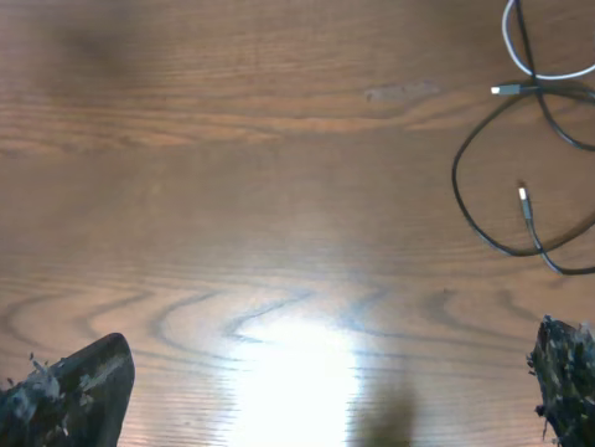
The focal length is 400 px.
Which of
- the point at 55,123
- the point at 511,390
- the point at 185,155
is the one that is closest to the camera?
the point at 511,390

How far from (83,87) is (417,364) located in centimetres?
53.1

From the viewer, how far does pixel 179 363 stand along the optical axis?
493 millimetres

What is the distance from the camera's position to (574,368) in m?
0.076

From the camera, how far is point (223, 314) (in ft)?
1.588

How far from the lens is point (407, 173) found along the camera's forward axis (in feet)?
1.470

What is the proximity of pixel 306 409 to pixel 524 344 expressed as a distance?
0.252m

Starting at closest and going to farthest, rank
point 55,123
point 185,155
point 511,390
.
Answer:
1. point 511,390
2. point 185,155
3. point 55,123

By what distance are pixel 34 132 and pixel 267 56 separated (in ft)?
1.053

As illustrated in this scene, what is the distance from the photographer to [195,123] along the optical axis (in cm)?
49.8

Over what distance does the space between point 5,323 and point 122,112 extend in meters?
0.312

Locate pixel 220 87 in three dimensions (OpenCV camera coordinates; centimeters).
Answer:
(-9.3, -16.5, 49.3)

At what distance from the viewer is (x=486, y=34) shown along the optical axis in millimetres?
436

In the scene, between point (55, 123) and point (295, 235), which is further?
point (55, 123)

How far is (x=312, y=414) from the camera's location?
1.511 feet

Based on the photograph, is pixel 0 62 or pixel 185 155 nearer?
pixel 185 155

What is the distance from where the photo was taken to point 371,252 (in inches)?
17.85

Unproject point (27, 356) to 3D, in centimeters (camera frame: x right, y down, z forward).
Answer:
(-34.4, 17.1, 53.2)

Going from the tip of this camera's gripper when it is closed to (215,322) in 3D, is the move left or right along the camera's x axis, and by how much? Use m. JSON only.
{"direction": "left", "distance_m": 0.103}

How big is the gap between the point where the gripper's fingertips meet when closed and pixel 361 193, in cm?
37.5

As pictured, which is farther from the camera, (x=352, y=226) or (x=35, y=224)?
(x=35, y=224)

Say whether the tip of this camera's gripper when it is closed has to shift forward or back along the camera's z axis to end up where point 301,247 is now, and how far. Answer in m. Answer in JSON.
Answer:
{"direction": "forward", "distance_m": 0.374}

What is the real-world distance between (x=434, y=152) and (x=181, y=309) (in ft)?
1.149

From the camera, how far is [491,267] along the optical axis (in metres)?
0.428

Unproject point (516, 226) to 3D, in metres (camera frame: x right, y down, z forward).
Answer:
(0.239, 0.003, 0.424)

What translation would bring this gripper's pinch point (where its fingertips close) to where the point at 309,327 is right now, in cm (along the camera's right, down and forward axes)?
(0.9, 8.5, 37.0)

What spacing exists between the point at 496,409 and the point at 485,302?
0.380 feet
